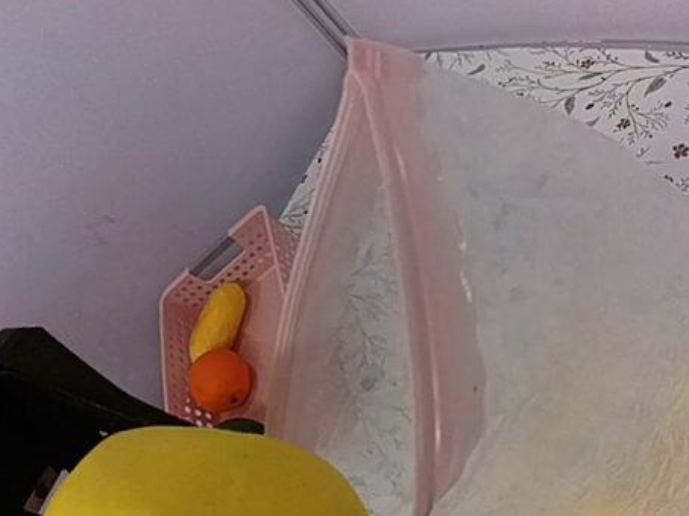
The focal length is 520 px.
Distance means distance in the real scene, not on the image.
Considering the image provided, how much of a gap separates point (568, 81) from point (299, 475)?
1.866 ft

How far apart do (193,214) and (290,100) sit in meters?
0.234

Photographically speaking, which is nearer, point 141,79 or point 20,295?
point 20,295

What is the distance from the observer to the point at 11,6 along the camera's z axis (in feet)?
1.586

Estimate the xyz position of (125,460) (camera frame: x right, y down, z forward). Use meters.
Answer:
(-0.039, 0.035, 0.081)

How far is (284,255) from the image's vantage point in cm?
58.9

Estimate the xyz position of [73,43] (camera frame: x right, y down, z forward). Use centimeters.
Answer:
(-34.1, -26.8, 55.0)

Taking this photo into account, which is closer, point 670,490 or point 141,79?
point 670,490

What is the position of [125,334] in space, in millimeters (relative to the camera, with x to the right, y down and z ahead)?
(-304, 101, 666)

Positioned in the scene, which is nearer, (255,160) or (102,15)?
(102,15)

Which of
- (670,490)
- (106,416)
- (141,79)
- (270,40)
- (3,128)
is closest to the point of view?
(106,416)

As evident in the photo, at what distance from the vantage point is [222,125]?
715 mm

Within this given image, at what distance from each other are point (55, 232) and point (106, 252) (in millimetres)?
77

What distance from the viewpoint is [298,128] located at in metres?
0.802

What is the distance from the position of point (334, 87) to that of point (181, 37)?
282 millimetres

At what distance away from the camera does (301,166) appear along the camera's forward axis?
32.24 inches

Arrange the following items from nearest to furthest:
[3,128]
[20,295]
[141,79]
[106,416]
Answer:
[106,416]
[3,128]
[20,295]
[141,79]

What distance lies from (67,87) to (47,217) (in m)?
0.161

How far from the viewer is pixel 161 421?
0.412 feet

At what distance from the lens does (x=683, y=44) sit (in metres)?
0.451

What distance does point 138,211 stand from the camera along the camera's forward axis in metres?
0.655

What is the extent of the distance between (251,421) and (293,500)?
18.82 inches

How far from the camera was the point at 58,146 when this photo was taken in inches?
22.33
